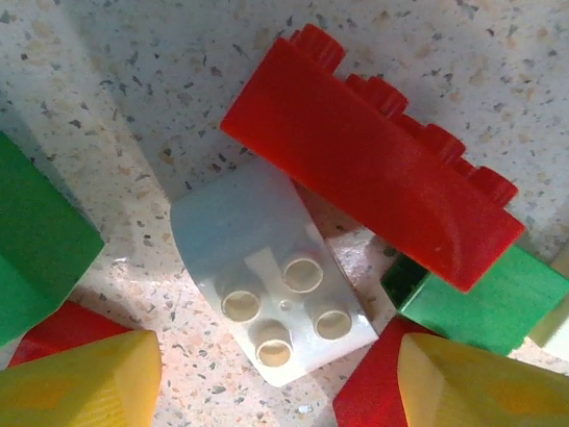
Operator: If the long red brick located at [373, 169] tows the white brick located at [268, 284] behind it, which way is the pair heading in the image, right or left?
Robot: Right
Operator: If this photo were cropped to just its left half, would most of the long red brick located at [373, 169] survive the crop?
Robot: No
